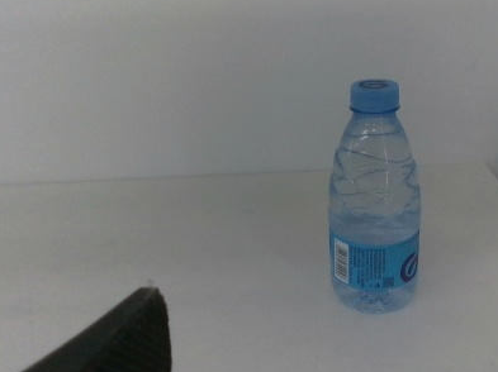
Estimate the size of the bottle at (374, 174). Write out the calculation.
True size ≈ 17.0 cm
Endpoints: (374, 80), (374, 313)
Size in pixels = 313 − 80 = 233 px
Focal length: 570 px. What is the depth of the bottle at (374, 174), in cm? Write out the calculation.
Depth = focal length × true size ÷ size in pixels = 570 × 17.0 ÷ 233 = 41.6 cm
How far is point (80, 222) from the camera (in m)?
0.56
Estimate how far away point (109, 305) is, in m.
0.44
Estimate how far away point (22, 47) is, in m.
0.58
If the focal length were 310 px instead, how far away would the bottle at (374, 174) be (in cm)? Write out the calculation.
Depth = focal length × true size ÷ size in pixels = 310 × 17.0 ÷ 233 = 22.6 cm
